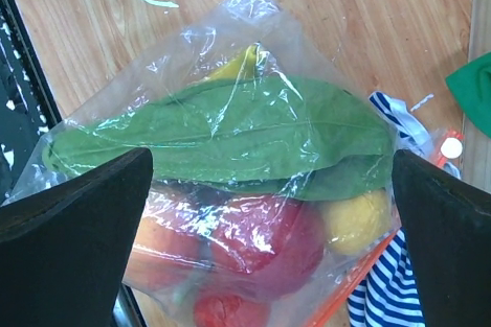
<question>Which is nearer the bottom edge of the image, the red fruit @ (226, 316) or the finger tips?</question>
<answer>The red fruit @ (226, 316).</answer>
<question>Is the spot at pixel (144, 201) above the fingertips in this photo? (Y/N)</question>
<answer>N.</answer>
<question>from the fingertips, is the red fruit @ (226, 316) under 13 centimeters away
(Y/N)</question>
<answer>N.</answer>
